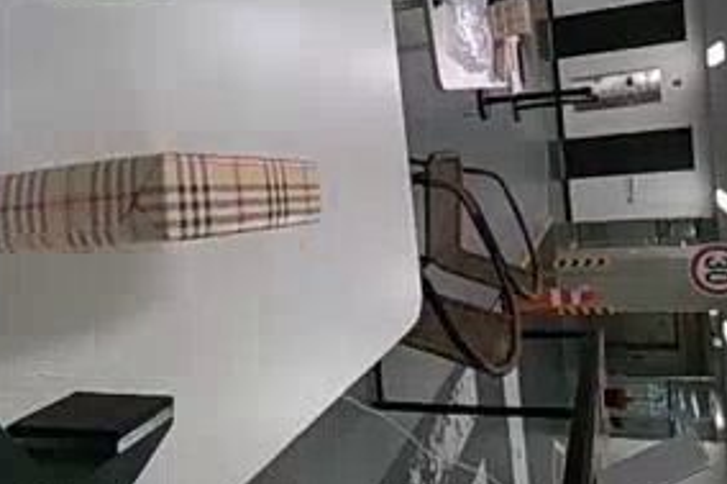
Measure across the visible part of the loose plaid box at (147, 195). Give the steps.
Real span ≈ 2.9 cm
Opposite edges: (143, 157), (152, 241)
Apparent span = √((152 - 143)² + (241 - 157)²) = 84 px
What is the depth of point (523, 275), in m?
2.07
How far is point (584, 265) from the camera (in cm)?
801.1
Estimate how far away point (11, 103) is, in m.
0.24
